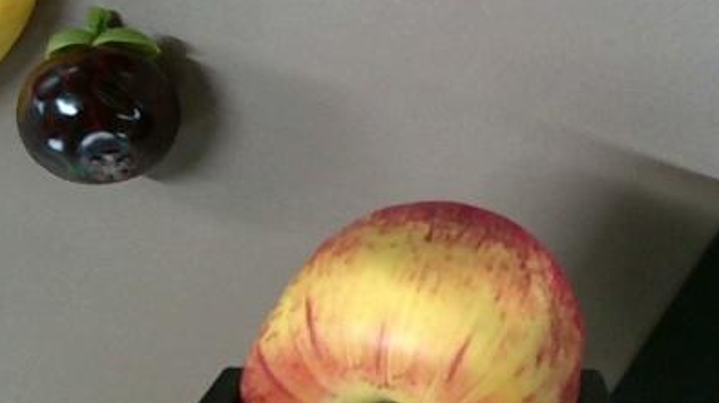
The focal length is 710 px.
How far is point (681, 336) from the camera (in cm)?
29.0
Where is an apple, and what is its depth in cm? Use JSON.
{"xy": [409, 374], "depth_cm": 12.2}
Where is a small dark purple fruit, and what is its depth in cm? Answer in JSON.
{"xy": [97, 113], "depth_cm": 27.1}
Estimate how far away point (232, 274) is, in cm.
33.7
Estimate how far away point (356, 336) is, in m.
0.124
